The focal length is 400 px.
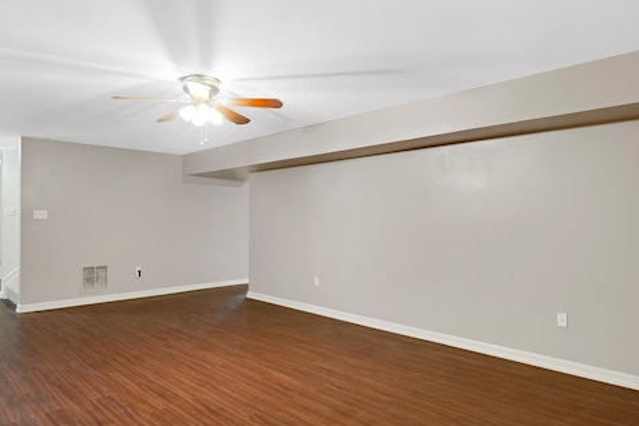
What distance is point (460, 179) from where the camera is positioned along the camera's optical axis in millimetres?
4427

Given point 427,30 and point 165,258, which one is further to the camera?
point 165,258

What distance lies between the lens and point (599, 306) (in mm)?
3583

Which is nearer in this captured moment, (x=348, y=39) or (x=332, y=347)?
(x=348, y=39)

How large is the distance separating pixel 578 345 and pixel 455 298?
1127 mm

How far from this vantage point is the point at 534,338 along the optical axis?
3.91 meters

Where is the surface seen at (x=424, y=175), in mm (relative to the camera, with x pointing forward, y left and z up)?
(4708, -1177, 418)

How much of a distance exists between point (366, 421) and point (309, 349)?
1.56m

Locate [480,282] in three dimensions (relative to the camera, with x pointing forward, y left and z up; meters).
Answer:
(4.25, -1.64, -0.72)

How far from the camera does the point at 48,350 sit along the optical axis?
389cm

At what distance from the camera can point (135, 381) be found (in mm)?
3225

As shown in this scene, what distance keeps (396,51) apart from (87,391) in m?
3.44

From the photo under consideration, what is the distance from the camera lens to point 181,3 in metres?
2.18

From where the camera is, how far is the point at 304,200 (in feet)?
19.6

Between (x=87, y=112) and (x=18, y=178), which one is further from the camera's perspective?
(x=18, y=178)

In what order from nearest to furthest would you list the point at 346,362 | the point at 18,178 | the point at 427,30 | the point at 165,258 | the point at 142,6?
the point at 142,6
the point at 427,30
the point at 346,362
the point at 18,178
the point at 165,258

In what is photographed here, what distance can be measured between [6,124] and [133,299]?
317 cm

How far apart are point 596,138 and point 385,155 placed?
82.6 inches

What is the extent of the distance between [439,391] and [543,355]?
1290 mm

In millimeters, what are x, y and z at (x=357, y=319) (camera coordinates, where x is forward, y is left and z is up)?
(5284, -486, -1402)

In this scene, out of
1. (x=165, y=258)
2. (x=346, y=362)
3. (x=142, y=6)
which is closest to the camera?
(x=142, y=6)

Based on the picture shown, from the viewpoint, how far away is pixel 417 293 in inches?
185

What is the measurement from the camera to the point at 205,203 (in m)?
7.69
